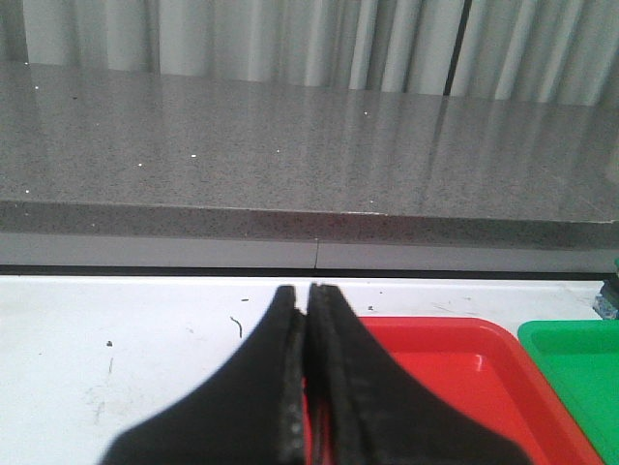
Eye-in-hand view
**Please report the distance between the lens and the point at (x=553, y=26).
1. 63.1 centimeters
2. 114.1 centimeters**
2. 114.1 centimeters

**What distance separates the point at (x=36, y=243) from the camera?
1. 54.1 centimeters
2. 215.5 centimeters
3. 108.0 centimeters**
1. 54.1 centimeters

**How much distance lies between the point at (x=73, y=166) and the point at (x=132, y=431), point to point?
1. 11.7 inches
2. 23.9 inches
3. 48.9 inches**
2. 23.9 inches

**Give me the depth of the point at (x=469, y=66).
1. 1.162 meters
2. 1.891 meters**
1. 1.162 meters

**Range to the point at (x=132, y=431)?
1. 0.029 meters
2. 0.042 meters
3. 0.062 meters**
3. 0.062 meters

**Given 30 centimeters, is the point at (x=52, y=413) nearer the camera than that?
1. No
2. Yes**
1. No

